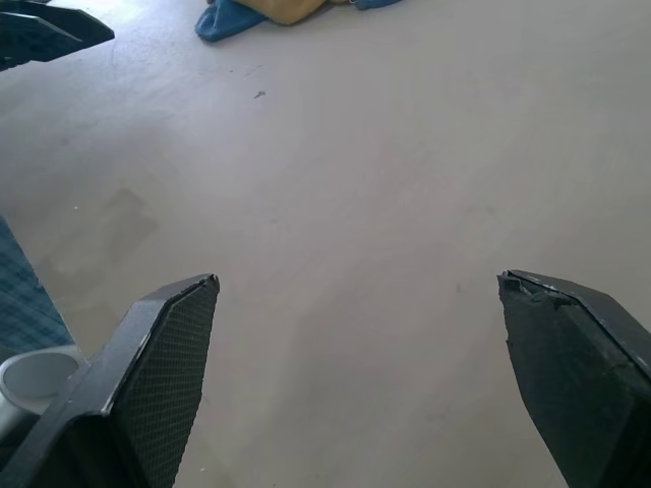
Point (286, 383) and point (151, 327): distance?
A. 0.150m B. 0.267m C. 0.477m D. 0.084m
D
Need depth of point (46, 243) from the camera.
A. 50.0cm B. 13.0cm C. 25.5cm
C
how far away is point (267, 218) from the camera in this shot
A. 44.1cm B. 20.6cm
B
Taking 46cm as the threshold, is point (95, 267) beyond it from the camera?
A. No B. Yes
A
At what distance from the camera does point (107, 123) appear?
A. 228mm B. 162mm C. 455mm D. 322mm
D
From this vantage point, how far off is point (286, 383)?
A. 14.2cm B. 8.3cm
A
